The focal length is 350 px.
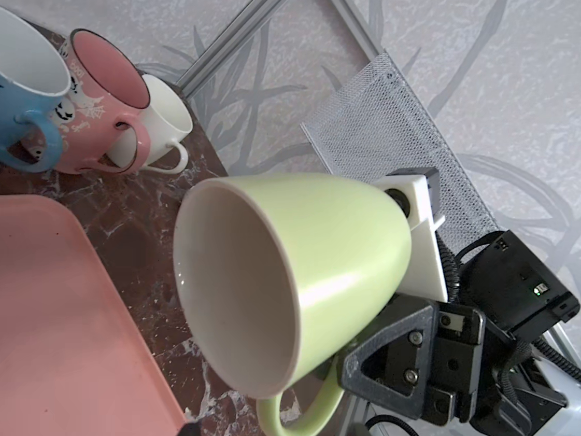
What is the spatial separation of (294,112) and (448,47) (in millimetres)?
304

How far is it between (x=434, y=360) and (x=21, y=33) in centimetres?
40.6

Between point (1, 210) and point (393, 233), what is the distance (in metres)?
0.334

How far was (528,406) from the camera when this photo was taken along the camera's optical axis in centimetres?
27.8

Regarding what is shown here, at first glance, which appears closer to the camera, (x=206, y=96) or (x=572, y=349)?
(x=572, y=349)

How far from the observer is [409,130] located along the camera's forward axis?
0.616m

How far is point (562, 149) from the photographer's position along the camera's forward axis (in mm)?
608

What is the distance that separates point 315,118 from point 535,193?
406 millimetres

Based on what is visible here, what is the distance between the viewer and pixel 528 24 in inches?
24.33

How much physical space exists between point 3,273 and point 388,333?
0.303 m

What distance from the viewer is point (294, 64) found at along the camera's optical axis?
0.754 meters

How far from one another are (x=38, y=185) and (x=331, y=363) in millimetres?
347

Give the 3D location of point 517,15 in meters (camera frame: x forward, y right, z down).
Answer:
(0.623, 0.380, -0.314)

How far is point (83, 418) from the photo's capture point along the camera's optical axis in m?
0.266

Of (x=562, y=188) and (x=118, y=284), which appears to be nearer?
(x=118, y=284)

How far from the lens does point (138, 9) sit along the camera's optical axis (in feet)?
2.007

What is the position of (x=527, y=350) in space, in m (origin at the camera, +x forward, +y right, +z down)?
(0.259, 0.176, 0.092)

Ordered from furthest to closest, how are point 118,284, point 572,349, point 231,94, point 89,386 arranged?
point 231,94, point 572,349, point 118,284, point 89,386

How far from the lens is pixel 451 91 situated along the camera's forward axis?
2.170ft

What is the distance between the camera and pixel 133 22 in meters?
0.626

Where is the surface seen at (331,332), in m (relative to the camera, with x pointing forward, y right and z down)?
(0.126, 0.015, 0.039)

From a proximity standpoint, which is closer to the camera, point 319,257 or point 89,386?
point 319,257

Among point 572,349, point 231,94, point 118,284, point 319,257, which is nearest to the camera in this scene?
point 319,257
